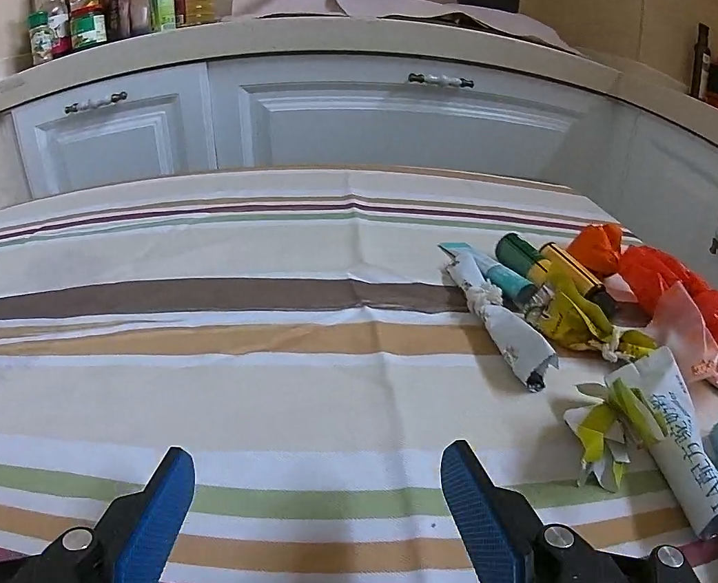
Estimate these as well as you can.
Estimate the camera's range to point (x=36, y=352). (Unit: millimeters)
186
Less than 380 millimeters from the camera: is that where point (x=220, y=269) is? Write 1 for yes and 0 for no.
1
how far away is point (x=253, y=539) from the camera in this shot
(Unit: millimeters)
121
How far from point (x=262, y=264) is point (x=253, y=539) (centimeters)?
18.0
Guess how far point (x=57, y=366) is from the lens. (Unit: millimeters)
179
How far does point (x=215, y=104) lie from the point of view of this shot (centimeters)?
64.0
